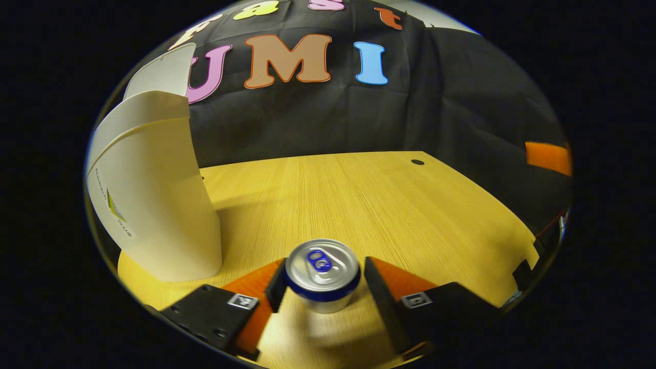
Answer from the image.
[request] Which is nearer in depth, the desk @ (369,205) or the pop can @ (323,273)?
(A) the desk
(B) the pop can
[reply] B
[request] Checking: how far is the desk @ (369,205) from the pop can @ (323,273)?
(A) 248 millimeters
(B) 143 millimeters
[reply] A
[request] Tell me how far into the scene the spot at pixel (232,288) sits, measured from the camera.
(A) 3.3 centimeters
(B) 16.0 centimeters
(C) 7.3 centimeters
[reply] C
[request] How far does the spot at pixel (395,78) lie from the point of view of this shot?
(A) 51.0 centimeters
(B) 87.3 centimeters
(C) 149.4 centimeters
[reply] A
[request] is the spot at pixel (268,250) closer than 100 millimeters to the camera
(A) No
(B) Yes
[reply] A
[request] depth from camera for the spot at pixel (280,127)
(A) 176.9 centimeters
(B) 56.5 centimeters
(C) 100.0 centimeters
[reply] B
